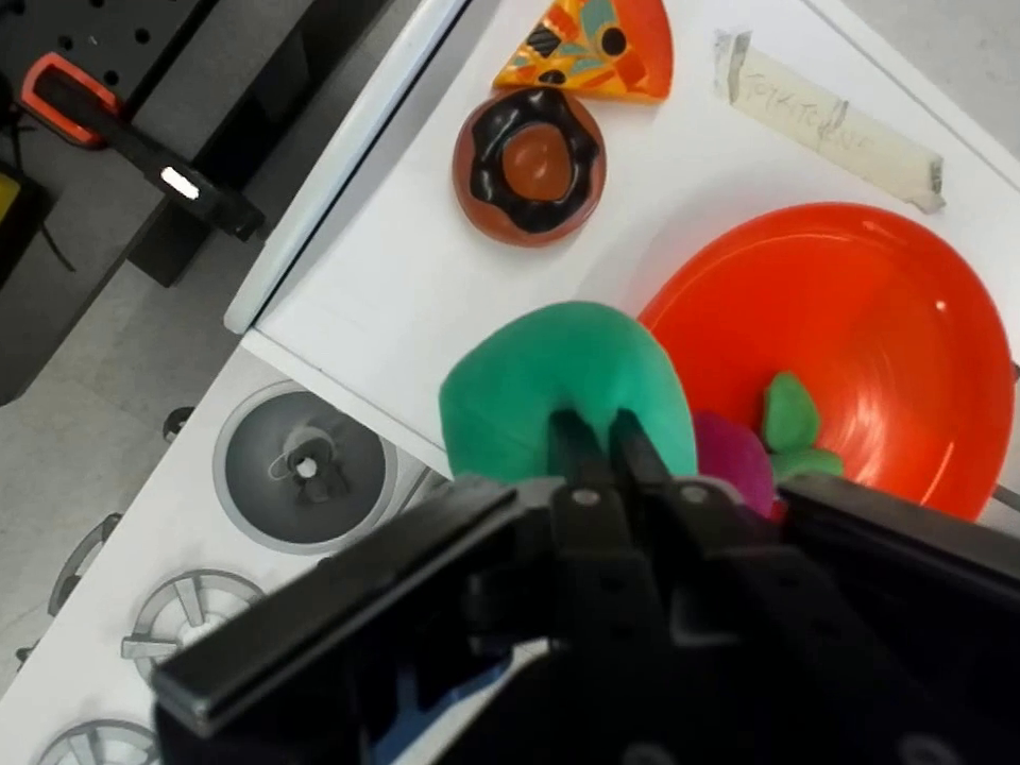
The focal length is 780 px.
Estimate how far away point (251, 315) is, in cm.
29.5
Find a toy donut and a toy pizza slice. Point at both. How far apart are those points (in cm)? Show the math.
Toy donut: at (532, 168), depth ≈ 29.2 cm
Toy pizza slice: at (599, 54), depth ≈ 29.5 cm
Difference in the image plane ≈ 5.1 cm
Depth difference = 29.5 - 29.2 = 0.3 cm
Total distance = sqrt(difference in the image plane^2 + depth difference^2) = sqrt(5.1^2 + 0.3^2) = 5.1 cm
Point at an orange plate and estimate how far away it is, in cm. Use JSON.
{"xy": [902, 352], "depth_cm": 34.7}
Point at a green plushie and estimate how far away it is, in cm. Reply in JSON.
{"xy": [567, 362], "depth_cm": 17.4}
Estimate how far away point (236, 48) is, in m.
0.39
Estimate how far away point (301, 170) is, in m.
1.05
